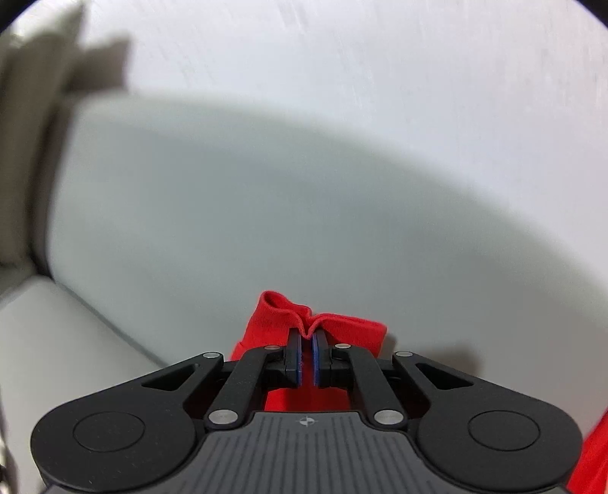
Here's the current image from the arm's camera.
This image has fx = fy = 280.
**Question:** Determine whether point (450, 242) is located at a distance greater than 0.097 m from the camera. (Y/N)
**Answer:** Y

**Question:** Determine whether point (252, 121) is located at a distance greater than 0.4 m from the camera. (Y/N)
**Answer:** N

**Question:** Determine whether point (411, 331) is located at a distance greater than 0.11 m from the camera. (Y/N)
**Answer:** Y

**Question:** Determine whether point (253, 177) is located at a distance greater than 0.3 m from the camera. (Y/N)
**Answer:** N

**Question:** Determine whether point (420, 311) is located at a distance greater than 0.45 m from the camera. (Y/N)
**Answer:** N

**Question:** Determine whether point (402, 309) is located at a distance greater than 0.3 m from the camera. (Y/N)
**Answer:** N

